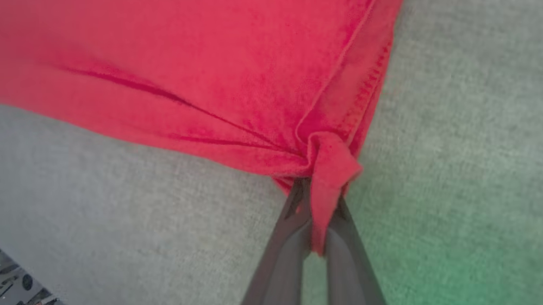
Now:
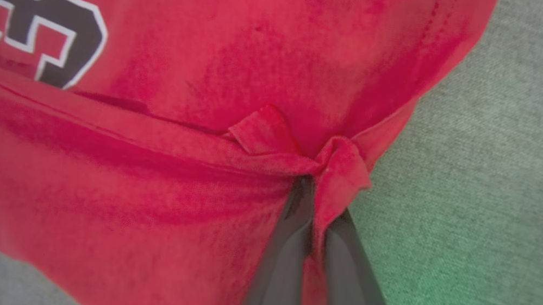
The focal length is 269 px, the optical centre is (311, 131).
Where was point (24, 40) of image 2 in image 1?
out of view
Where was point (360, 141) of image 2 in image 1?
moved
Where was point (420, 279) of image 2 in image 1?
out of view
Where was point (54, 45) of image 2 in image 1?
out of view
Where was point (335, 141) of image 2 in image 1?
moved
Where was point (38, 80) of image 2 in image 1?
out of view
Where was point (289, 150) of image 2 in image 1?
moved
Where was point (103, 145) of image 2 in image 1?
out of view
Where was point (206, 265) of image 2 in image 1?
out of view
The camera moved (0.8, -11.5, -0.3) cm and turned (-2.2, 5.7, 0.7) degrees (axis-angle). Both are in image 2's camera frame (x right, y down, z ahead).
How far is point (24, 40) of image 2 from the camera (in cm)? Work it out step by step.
Same point in image 1: out of view, so can't triangulate
Estimated depth ≈ 10.7 cm
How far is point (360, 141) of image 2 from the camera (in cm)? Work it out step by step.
Same point in image 1: it moved, so can't triangulate
Estimated depth ≈ 8.9 cm
